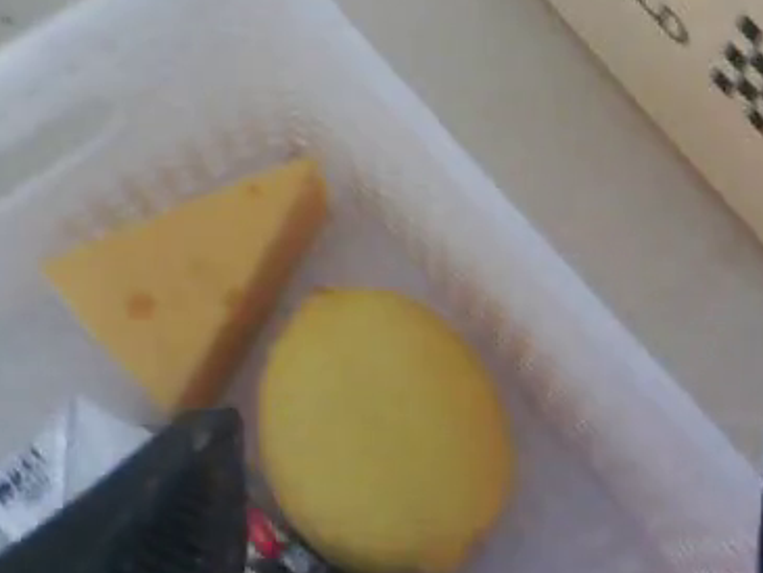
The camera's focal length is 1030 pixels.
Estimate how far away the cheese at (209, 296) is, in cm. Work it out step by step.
Actual span ≈ 4.2 cm
Endpoints: (176, 205), (235, 364)
Apparent span = sqrt((235 - 176)^2 + (364 - 205)^2) = 170 px
Distance = focal length * actual span / apparent span = 1030 * 4.2 / 170 = 25.4 cm
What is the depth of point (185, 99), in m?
0.25
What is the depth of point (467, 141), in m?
0.30
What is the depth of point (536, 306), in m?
0.21
